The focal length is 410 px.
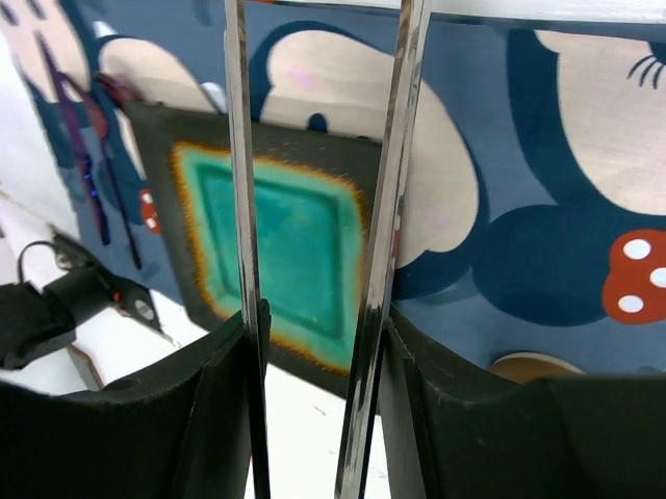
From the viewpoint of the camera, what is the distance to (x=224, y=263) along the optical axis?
1.102 ft

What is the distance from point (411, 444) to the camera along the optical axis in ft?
0.203

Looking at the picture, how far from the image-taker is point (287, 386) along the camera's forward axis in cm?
41.0

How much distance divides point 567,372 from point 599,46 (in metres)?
0.158

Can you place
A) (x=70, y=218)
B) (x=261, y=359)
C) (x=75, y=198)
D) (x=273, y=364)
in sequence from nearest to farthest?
(x=261, y=359), (x=273, y=364), (x=75, y=198), (x=70, y=218)

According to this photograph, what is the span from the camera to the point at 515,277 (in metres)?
0.210

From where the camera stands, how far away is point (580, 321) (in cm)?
20.4

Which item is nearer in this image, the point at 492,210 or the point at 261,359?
the point at 261,359

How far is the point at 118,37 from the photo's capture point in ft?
0.907

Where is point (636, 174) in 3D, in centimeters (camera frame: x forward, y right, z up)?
(15.8, 11.8, 3.1)

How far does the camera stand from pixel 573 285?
19.6 cm

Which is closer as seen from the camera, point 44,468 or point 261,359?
point 44,468

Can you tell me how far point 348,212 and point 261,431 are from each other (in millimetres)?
144

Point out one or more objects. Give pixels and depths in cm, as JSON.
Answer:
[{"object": "green plate", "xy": [281, 244], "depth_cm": 28.8}]

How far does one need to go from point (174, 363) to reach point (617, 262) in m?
0.185

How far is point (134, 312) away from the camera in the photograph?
52.8cm

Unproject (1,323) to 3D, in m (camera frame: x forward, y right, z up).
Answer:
(0.420, -0.345, -0.074)

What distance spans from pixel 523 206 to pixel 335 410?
269mm
